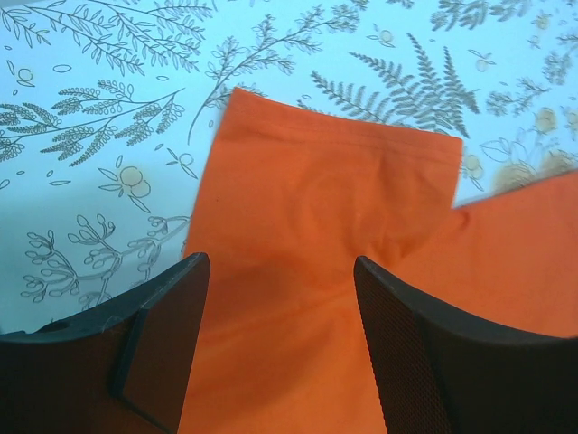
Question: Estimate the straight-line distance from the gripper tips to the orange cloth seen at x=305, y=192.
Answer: 65 mm

